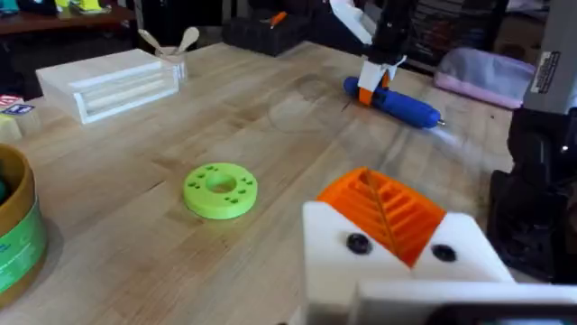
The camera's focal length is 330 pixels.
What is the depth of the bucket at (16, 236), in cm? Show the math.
True span ≈ 12.1 cm
Edge pixels: (23, 154), (23, 292)
Span in the image = 292 - 154 = 138 px
Depth = focal length * true span / span in the image = 330 * 12.1 / 138 = 28.9 cm
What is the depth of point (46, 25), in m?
1.246
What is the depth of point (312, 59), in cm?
89.8
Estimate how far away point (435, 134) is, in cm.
62.9
